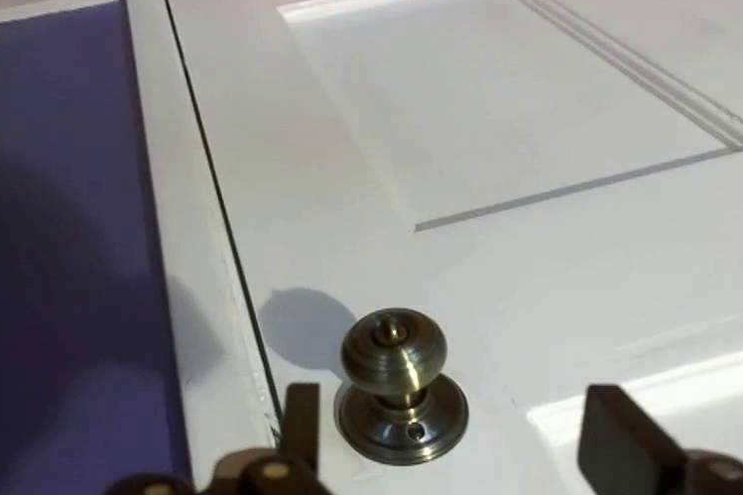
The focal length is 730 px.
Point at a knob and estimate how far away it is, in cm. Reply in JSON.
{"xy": [402, 403], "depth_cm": 37.3}
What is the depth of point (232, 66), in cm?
78.1
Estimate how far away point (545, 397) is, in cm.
39.0
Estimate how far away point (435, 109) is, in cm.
66.8
